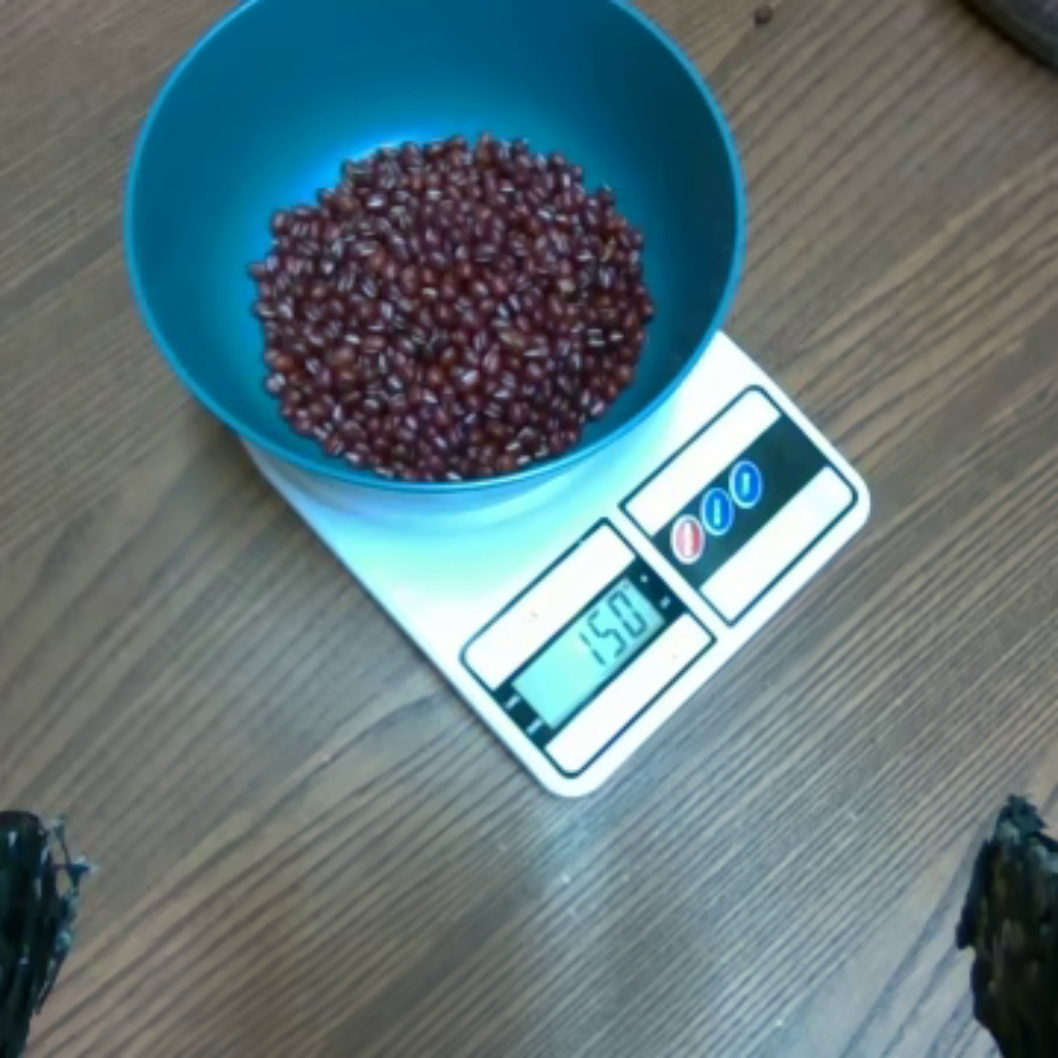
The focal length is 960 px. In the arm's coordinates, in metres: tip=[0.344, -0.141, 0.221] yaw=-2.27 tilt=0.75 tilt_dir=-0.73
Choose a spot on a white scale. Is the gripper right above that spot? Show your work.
White scale: at (577, 586)
Spot straight below the gripper: (503, 834)
Error right in the picture: about 0.024 m
Error up in the picture: about 0.077 m
Picture right, in the arm's axes = (cos(yaw), sin(yaw)) = (cos(-2.27), sin(-2.27)) = (-0.644, -0.765)
Picture up, in the arm's axes = (-sin(yaw), cos(yaw)) = (0.765, -0.644)
Move = error right * picture right + error up * picture up = 0.024 * (-0.644, -0.765) + 0.077 * (0.765, -0.644) = (0.043, -0.068) m
Target = tip + move = (0.344, -0.141) + (0.043, -0.068) = (0.387, -0.209) m
Length of the move = sqrt(0.043^2 + (-0.068)^2) = 0.080 m
Lined up (within 0.02 m)? 0.080 >= 0.02, so no
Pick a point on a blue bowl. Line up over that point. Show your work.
Blue bowl: at (318, 77)
Spot straight below the gripper: (503, 834)
Error right in the picture: about -0.061 m
Error up in the picture: about 0.227 m
Picture right, in the arm's axes = (cos(yaw), sin(yaw)) = (cos(-2.27), sin(-2.27)) = (-0.644, -0.765)
Picture up, in the arm's axes = (-sin(yaw), cos(yaw)) = (0.765, -0.644)
Move = error right * picture right + error up * picture up = -0.061 * (-0.644, -0.765) + 0.227 * (0.765, -0.644) = (0.213, -0.100) m
Target = tip + move = (0.344, -0.141) + (0.213, -0.100) = (0.557, -0.241) m
Length of the move = sqrt(0.213^2 + (-0.100)^2) = 0.235 m
Lined up before the move (within 0.02 m)? 0.235 >= 0.02, so no
